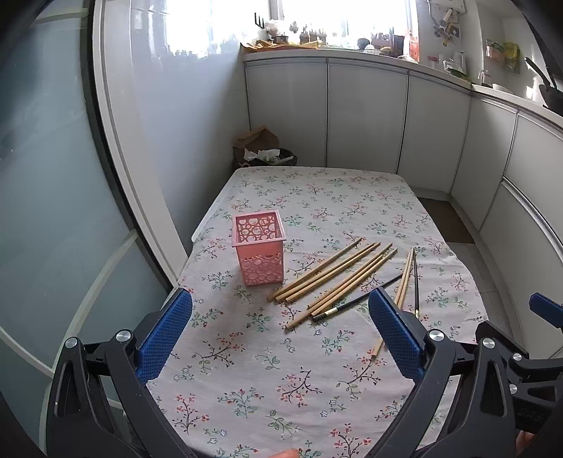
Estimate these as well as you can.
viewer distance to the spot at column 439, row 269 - 35.6 centimeters.
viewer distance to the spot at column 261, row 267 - 34.0 centimeters.
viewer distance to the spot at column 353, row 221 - 49.2 centimeters.
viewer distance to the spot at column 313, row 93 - 87.5 centimeters.
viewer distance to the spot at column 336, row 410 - 19.7 centimeters.
